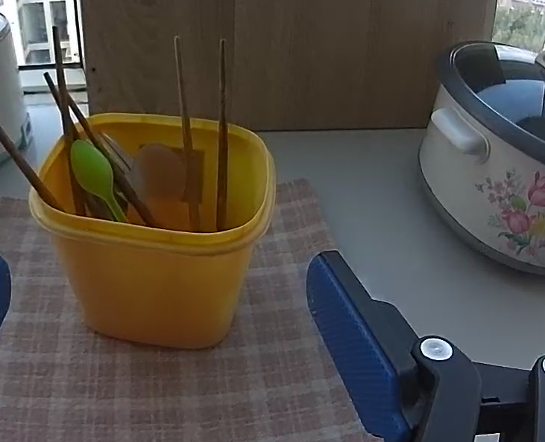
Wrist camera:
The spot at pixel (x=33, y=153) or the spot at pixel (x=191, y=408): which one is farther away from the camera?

the spot at pixel (x=33, y=153)

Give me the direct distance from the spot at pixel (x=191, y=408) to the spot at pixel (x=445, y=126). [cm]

31.6 cm

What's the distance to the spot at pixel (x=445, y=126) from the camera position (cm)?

39.9 cm

